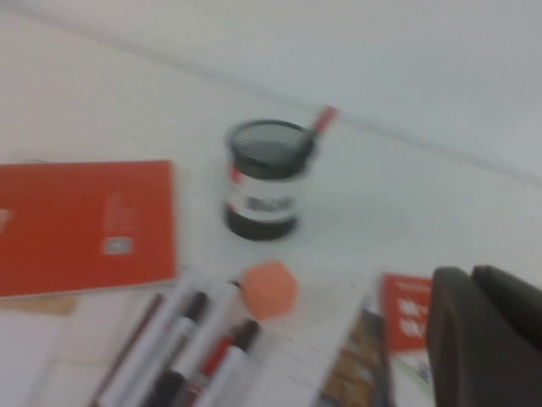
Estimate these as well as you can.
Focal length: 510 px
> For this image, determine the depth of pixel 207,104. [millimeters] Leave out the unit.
796
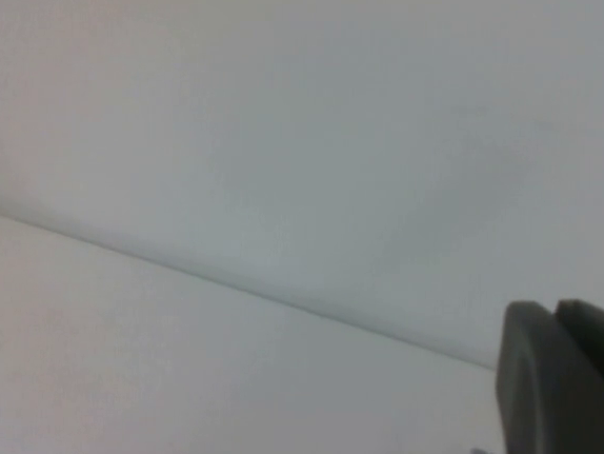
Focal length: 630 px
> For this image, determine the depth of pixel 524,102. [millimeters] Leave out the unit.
483
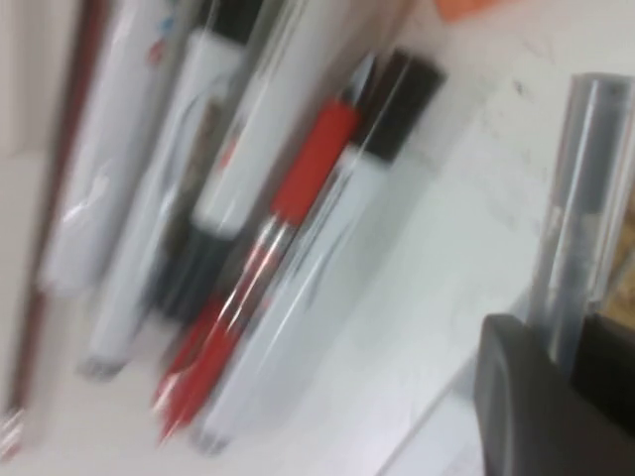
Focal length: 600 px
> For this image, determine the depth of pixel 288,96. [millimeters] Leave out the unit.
177
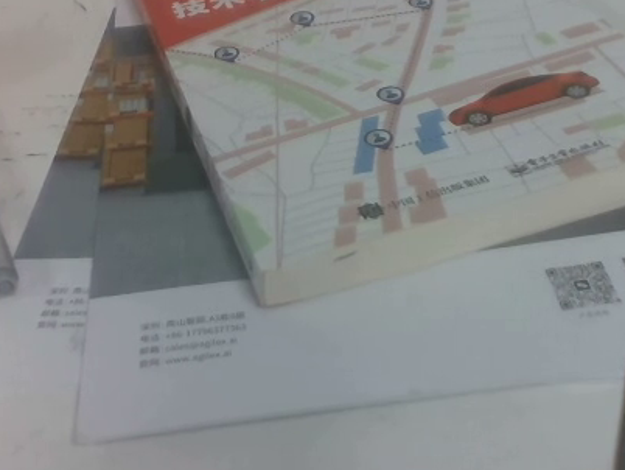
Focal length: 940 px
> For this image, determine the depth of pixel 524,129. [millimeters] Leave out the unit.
343
